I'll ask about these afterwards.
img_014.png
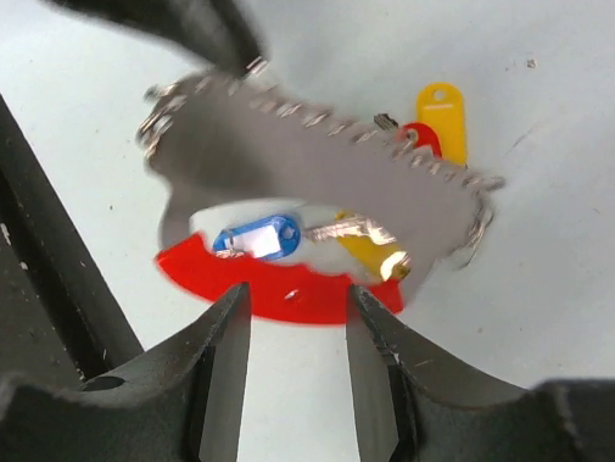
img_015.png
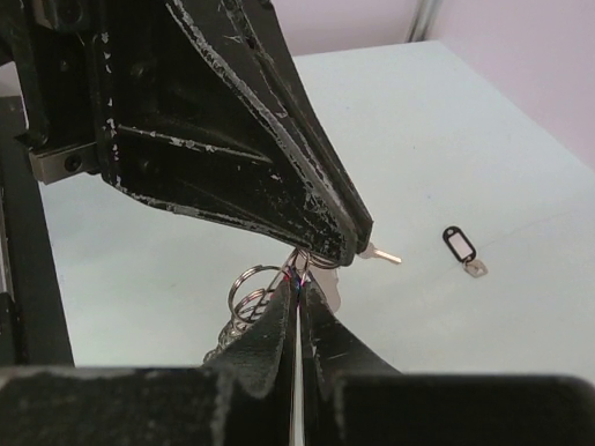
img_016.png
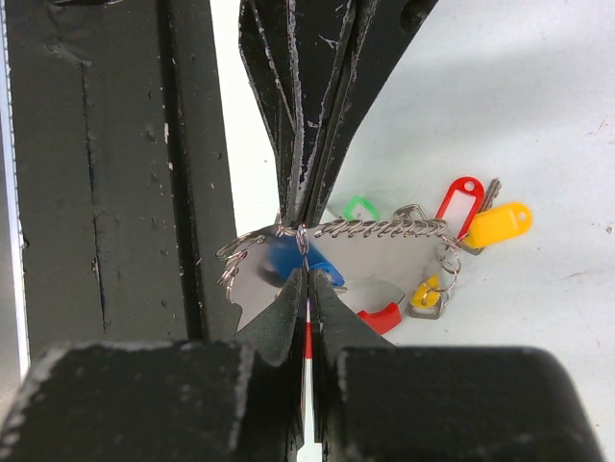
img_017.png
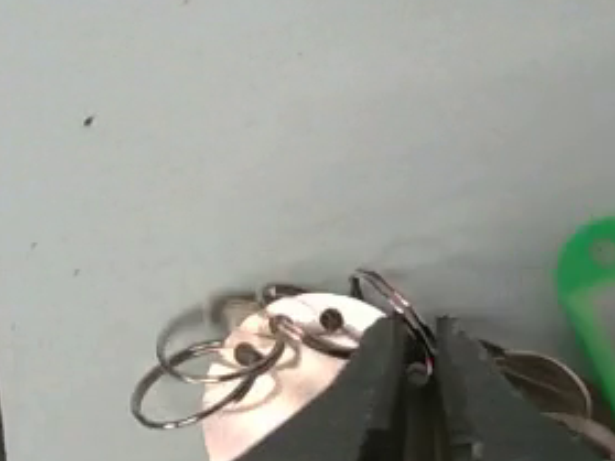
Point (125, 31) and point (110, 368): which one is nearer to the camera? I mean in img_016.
I'd say point (110, 368).
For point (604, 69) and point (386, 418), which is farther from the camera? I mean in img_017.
Looks like point (604, 69).
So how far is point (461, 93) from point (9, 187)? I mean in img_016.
They're about 33.8 centimeters apart.
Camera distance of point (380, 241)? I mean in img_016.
Point (380, 241) sits about 19.7 centimeters away.
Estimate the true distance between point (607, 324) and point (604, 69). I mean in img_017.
About 4.8 centimeters, straight-line.
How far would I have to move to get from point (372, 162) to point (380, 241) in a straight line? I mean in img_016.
My estimate is 8.4 centimeters.
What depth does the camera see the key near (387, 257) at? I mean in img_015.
Depth: 48.5 centimeters.
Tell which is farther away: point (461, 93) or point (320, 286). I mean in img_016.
That would be point (461, 93).
